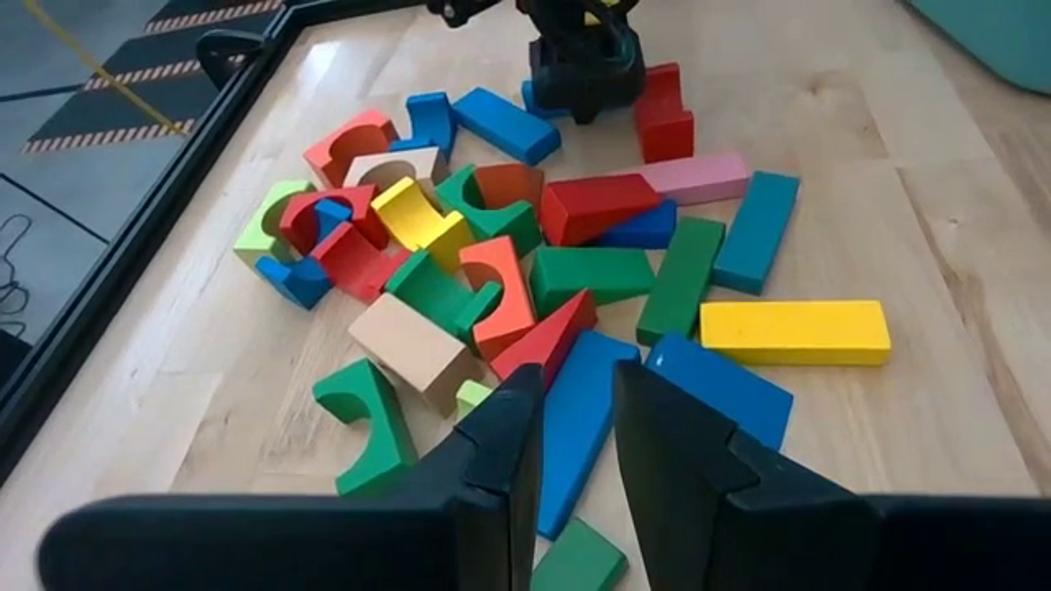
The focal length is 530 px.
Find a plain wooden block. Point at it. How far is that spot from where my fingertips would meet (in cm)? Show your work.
Where the fingertips would meet: at (579, 394), depth ≈ 11.0 cm
Plain wooden block: at (399, 337), depth ≈ 25.6 cm
Ahead = object depth - fingertip depth = 25.6 - 11.0 = 14.6 cm
Right of the fingertips ≈ -7.3 cm
Down from the fingertips ≈ -0.2 cm
Distance = √(ahead² + right² + down²) = √(14.6² + (-7.3)² + (-0.2)²) = 16.3 cm
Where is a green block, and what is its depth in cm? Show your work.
Pixel: (683, 276)
Edge pixels: (659, 274), (705, 292)
Span in pixels = √((705 - 659)² + (292 - 274)²) = 49 px
True span ≈ 2.3 cm
Distance = focal length · true span / span in pixels = 530 · 2.3 / 49 = 24.9 cm
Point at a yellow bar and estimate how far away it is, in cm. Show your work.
Pixel: (767, 334)
Edge pixels: (795, 302), (795, 363)
Span in pixels = 363 - 302 = 61 px
True span ≈ 2.7 cm
Distance = focal length · true span / span in pixels = 530 · 2.7 / 61 = 23.5 cm
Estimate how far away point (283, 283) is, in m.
0.303
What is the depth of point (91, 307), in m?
0.345
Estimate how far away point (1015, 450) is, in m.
0.198
